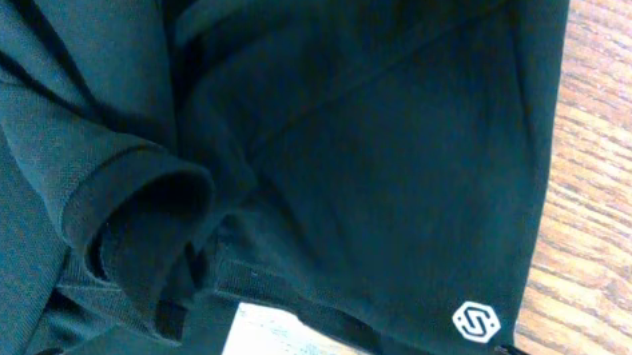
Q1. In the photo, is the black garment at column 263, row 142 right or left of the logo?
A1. Left.

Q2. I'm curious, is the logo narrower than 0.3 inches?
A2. No.

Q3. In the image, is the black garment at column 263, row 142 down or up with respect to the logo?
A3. Up.

